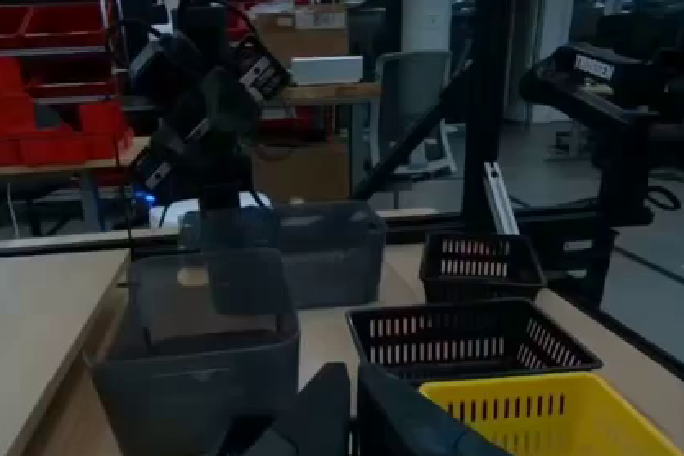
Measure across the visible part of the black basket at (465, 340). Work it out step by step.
Physical size ≈ 15.9 cm
Edges: (357, 348), (566, 334)
Apparent size = √((566 − 357)² + (348 − 334)²) = 209 px
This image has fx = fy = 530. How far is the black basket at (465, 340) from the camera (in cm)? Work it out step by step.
Depth = focal length × physical size ÷ apparent size = 530 × 15.9 ÷ 209 = 40.3 cm
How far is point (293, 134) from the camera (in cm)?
249.2
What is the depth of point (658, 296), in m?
2.53
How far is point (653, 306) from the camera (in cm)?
243.8
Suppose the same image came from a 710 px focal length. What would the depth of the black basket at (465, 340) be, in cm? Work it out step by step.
Depth = focal length × physical size ÷ apparent size = 710 × 15.9 ÷ 209 = 54.0 cm
